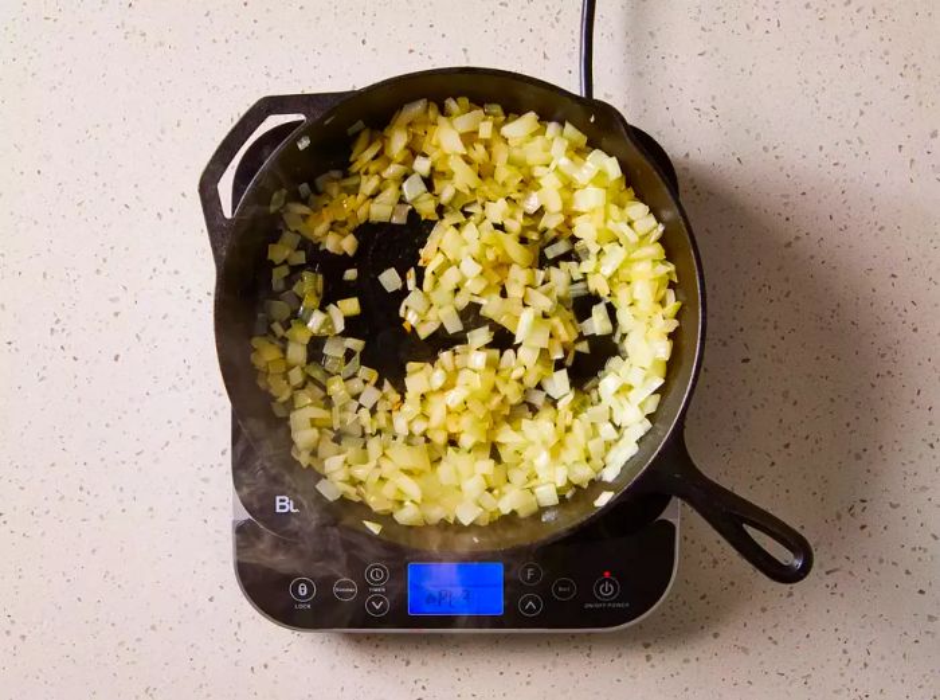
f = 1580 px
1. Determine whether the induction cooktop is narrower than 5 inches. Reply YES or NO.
NO
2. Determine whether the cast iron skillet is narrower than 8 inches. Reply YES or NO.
NO
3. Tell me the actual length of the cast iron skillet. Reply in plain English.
Lengthwise, the cast iron skillet comes in at around 18.9 inches.
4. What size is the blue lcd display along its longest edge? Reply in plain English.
Lengthwise, the blue lcd display comes in at around 2.5 inches.
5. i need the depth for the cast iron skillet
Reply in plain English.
Seen from the camera, the cast iron skillet lies at a depth of 43.4 inches.
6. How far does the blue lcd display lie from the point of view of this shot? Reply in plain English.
In this image, the depth of the blue lcd display is roughly 42.7 inches.
